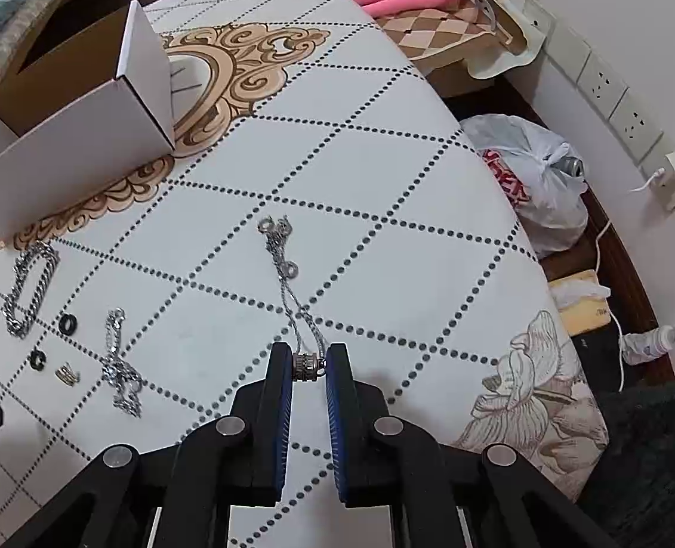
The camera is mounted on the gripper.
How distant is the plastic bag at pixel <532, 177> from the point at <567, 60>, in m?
roughly 0.254 meters

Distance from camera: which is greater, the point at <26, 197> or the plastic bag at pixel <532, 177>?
the plastic bag at pixel <532, 177>

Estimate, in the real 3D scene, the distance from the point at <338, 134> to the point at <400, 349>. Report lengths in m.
roughly 0.124 meters

